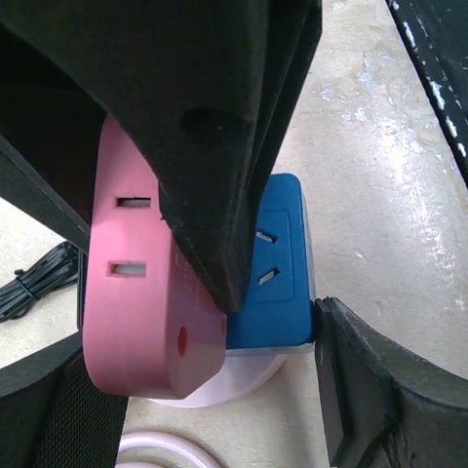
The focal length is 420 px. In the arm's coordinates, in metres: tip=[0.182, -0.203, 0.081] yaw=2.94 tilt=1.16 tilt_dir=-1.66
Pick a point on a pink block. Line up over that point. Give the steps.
Pink block: pixel (155, 321)
Going straight down, the gripper lands at: (232, 306)
Error right in the picture ≈ 0.007 m, ignoring height (the point only appears left of the landing spot because of the viewpoint)
Error up in the picture ≈ -0.013 m
Picture right, in the arm's axes = (cos(yaw), sin(yaw)) = (cos(2.94), sin(2.94)) = (-0.980, 0.200)
Picture up, in the arm's axes = (-sin(yaw), cos(yaw)) = (-0.200, -0.980)
Move = error right × picture right + error up × picture up = 0.007 × (-0.980, 0.200) + (-0.013) × (-0.200, -0.980) = (-0.004, 0.014) m
Target = tip + move = (0.182, -0.203) + (-0.004, 0.014) = (0.178, -0.189) m
Length of the move = √((-0.004)² + 0.014²) = 0.015 m
Already lined up (within 0.02 m)? 0.015 < 0.02, so yes
